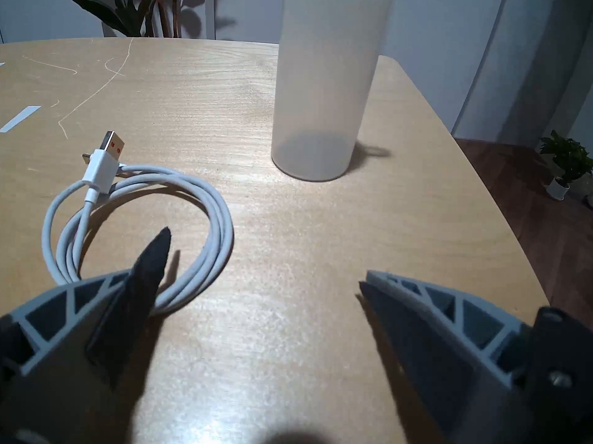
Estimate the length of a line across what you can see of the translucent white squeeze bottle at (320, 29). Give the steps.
Actual size ~ 4.8 cm
Endpoints: (282, 26), (386, 36)
Apparent size = sqrt((386 - 282)**2 + (36 - 26)**2) = 104 px
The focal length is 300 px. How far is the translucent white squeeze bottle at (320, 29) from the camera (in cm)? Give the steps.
Depth = focal length * actual size / apparent size = 300 * 4.8 / 104 = 13.8 cm
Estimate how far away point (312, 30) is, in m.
0.127
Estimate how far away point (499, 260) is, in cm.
14.0
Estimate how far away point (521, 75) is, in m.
1.487
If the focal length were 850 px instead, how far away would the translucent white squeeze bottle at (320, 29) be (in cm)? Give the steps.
Depth = focal length * actual size / apparent size = 850 * 4.8 / 104 = 39.2 cm
